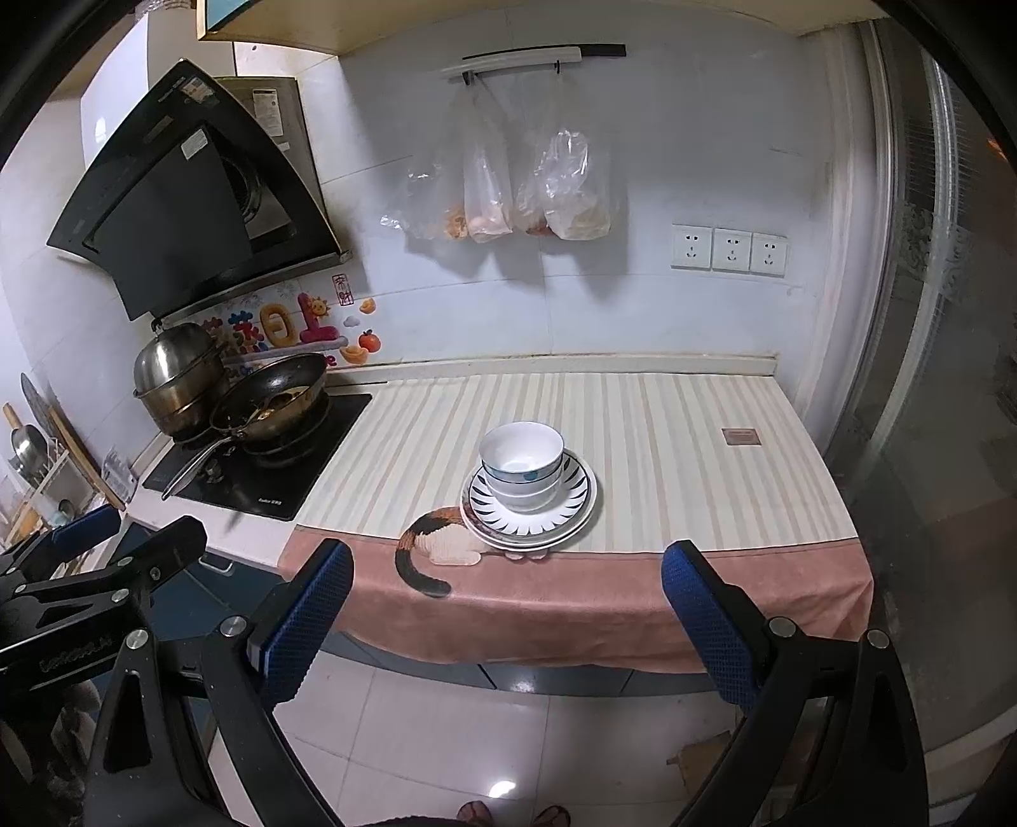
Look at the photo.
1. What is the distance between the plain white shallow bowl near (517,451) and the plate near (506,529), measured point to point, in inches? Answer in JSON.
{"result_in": 4.5}
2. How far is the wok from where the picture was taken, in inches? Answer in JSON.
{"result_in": 33.1}
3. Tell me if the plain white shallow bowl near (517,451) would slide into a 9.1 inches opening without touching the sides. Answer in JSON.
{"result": true}
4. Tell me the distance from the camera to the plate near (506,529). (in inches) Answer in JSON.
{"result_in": 21.6}
